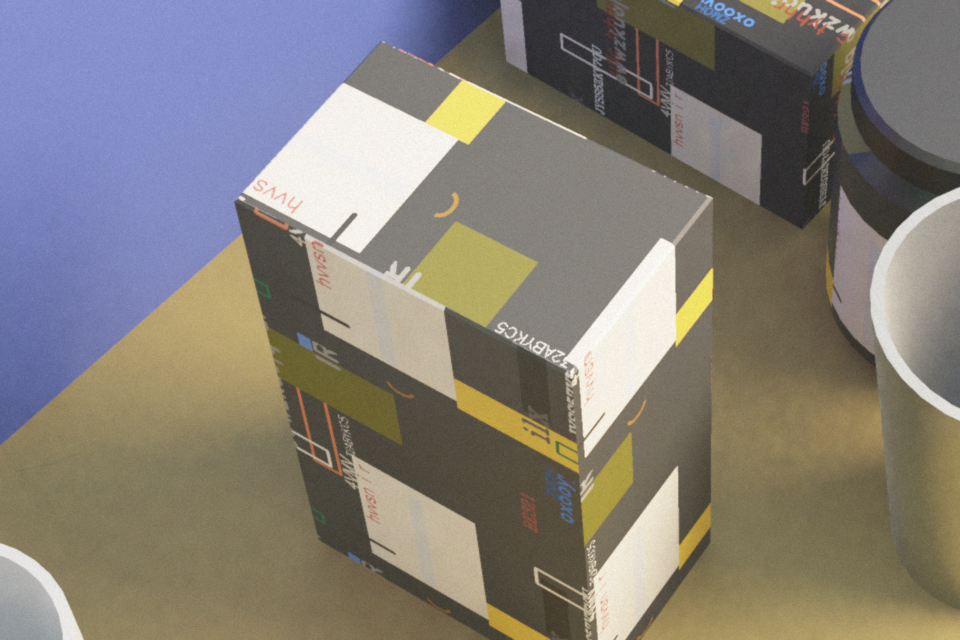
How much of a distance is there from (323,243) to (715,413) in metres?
0.19

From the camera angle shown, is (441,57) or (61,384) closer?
(61,384)

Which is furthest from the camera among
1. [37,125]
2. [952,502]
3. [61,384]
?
[61,384]

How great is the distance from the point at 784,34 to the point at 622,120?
8.7 cm

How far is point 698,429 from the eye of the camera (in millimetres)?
625

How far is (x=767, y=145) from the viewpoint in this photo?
0.72 meters

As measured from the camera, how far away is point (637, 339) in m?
0.56

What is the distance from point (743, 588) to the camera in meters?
0.67

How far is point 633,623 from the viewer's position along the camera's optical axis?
2.141 feet

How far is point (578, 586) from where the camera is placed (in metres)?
0.61

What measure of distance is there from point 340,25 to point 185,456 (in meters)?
0.14

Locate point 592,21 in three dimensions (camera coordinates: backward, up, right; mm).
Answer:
(-742, 91, 34)

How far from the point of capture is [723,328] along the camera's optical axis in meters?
0.72

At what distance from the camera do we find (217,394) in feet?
2.38

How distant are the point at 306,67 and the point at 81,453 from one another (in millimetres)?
135

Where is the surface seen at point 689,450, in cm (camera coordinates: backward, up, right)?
(-62.6, -3.4, 5.4)

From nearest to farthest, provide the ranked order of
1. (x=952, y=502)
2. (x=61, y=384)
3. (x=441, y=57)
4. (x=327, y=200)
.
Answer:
(x=327, y=200)
(x=952, y=502)
(x=61, y=384)
(x=441, y=57)

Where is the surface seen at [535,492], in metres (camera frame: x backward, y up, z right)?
(-0.583, -0.041, 0.013)

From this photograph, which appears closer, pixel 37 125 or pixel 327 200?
pixel 327 200

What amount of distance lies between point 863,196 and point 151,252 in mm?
215

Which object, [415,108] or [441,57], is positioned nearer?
[415,108]

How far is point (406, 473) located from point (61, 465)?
5.51 inches

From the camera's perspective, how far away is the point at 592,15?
740 mm
